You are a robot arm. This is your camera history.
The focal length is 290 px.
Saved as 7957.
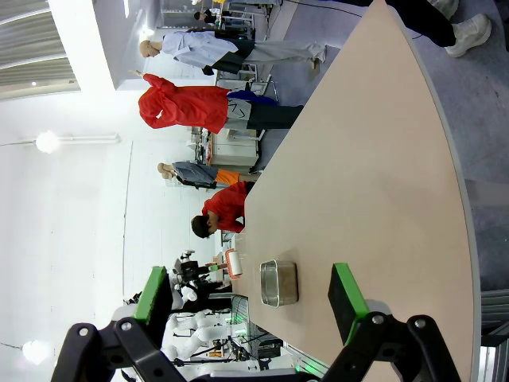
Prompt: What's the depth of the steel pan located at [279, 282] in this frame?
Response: The camera is 0.69 m from the steel pan located at [279, 282].

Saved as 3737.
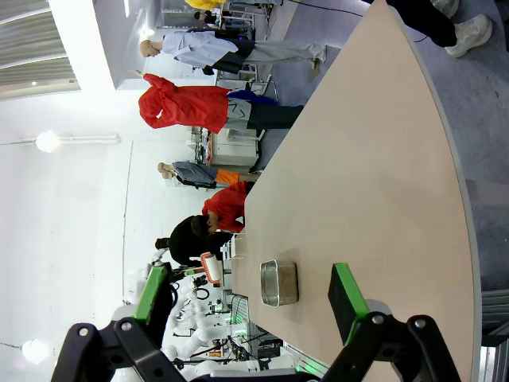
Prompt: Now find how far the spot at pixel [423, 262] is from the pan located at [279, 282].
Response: 0.43 m

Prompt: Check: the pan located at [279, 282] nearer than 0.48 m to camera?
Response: No.

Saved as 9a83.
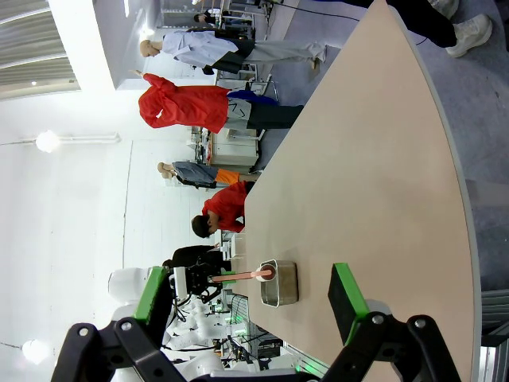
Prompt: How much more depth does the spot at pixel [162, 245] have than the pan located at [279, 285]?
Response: Looks like 4.03 m.

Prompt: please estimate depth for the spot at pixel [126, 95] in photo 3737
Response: Around 4.16 m.

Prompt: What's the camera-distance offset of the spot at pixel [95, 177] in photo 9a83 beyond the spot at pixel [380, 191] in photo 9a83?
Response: It's 4.23 m farther away.

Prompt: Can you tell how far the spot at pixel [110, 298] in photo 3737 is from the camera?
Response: I'd estimate 4.09 m.

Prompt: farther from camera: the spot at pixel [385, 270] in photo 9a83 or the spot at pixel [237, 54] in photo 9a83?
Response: The spot at pixel [237, 54] in photo 9a83.

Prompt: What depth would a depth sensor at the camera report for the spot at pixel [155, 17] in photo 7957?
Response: I'd say 4.63 m.

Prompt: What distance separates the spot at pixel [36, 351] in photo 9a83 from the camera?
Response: I'd estimate 3.25 m.

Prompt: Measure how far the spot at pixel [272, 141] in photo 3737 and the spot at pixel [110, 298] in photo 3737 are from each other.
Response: 3.59 m

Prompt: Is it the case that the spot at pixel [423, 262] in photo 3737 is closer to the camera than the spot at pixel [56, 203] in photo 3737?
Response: Yes.

